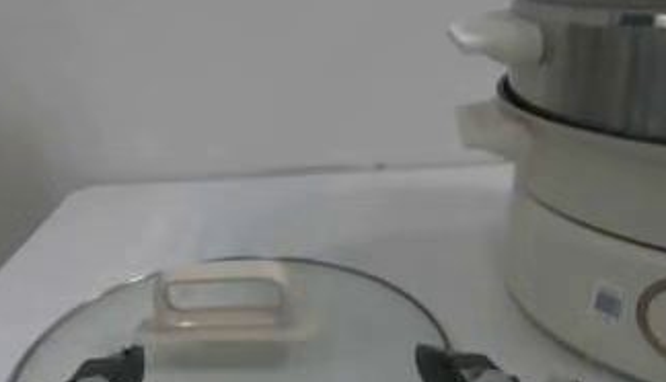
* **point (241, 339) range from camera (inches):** 17
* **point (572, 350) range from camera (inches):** 18
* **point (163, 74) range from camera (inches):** 29
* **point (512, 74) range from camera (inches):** 18
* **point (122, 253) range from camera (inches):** 24
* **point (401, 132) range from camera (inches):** 31
